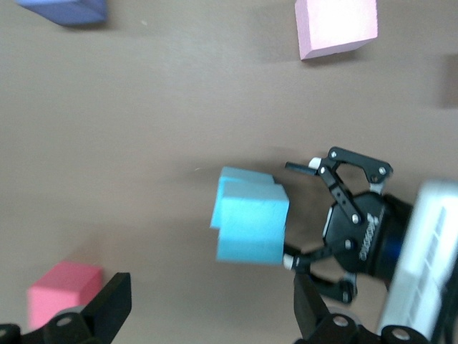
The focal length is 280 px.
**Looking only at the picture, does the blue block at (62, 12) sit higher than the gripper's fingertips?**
yes

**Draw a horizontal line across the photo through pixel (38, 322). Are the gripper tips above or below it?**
above

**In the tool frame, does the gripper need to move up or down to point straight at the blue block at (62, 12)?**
up

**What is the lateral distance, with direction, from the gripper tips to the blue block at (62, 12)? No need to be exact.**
6 inches to the left

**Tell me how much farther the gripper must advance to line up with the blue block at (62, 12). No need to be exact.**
5 inches

